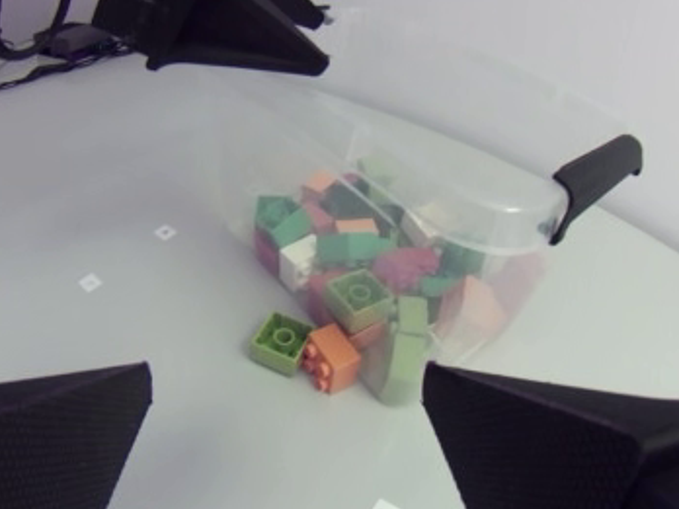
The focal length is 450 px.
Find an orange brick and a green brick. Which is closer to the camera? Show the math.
Orange brick: at (334, 353), depth ≈ 26.5 cm
Green brick: at (279, 340), depth ≈ 29.4 cm
Comparison: 26.5 < 29.4
Closer to the camera: orange brick
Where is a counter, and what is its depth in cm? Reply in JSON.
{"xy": [57, 266], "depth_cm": 35.6}
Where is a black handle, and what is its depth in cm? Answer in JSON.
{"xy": [594, 178], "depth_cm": 14.7}
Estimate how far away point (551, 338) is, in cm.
31.0
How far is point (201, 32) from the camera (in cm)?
17.7
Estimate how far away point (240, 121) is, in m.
0.268
